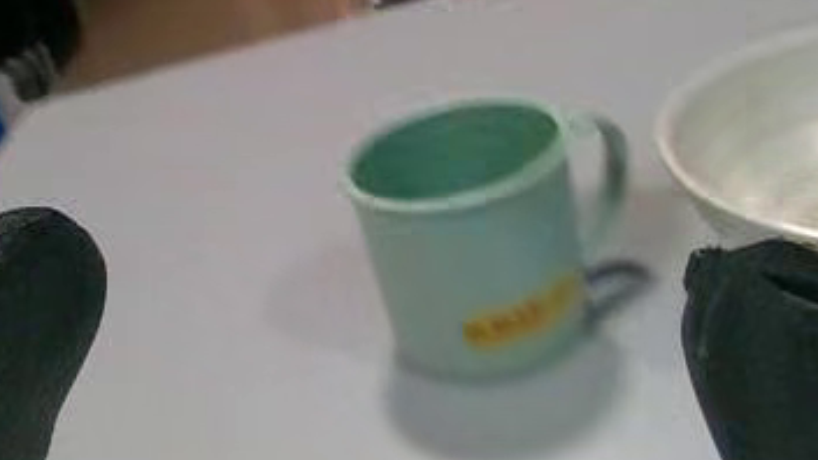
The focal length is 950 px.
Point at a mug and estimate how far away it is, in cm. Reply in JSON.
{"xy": [510, 300], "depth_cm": 32.6}
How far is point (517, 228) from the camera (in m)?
0.314
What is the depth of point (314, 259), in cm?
45.1
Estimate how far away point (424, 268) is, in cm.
32.5
